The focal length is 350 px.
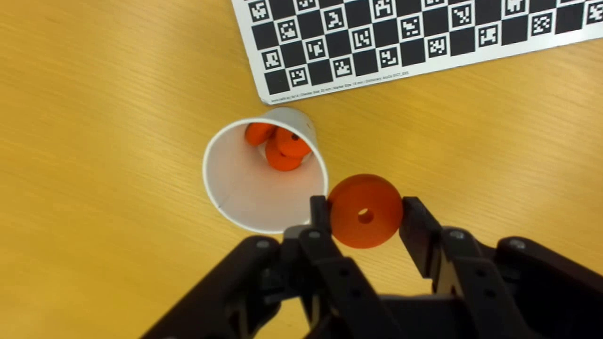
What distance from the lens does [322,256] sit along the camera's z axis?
112 mm

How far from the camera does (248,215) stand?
10.70 inches

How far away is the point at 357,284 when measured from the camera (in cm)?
9.2

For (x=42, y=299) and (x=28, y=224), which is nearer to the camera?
(x=28, y=224)

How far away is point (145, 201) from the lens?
0.391 m

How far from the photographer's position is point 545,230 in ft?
1.154

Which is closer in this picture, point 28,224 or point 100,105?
point 100,105

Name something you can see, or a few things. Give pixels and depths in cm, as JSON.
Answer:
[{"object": "wooden table", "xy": [118, 212], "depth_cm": 40.0}, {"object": "white cup", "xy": [245, 188], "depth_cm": 29.6}, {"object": "checkered board", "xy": [414, 47], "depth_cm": 29.2}]

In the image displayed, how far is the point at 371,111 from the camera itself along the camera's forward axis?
32.5cm

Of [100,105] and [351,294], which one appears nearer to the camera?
[351,294]

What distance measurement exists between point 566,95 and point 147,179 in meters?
0.415

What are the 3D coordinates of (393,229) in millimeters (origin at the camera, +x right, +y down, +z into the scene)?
(43, 28, 166)

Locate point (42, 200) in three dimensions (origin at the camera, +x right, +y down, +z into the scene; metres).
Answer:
(-0.305, 0.034, 0.406)

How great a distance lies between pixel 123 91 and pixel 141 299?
271 millimetres

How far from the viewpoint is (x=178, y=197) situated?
1.259 feet

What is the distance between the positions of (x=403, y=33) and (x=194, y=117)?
0.210 metres

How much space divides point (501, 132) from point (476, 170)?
4.2 cm

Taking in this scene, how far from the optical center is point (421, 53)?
0.294 meters
